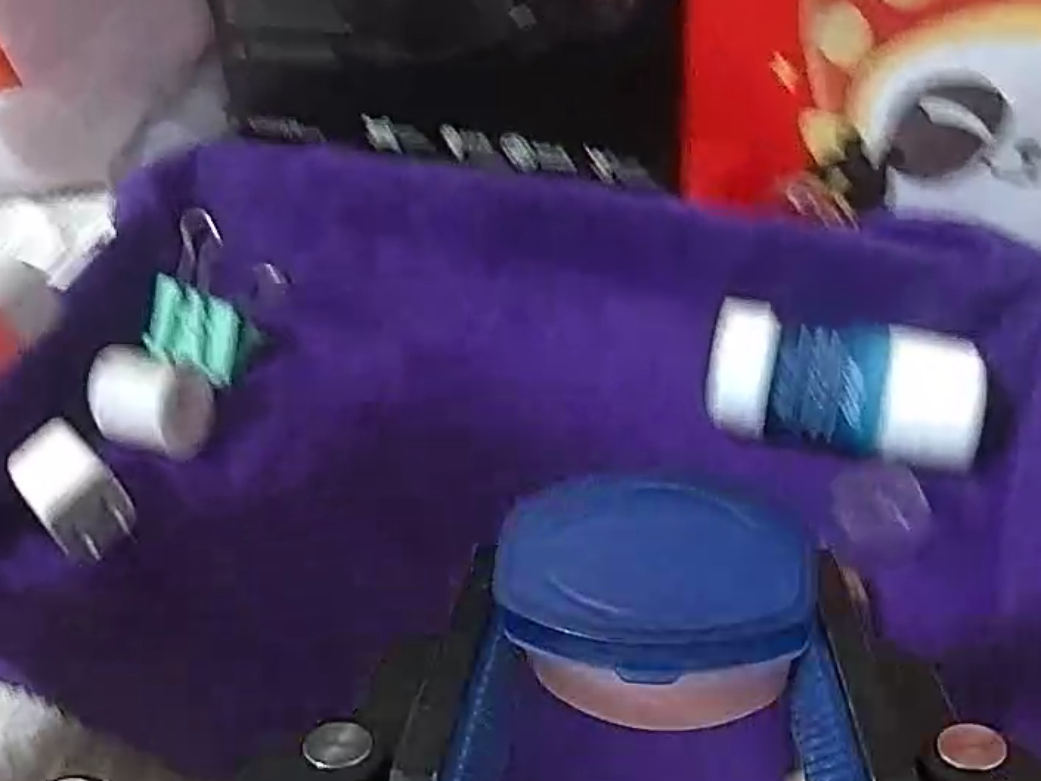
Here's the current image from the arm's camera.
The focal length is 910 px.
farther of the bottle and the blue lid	bottle
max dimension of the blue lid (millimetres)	37
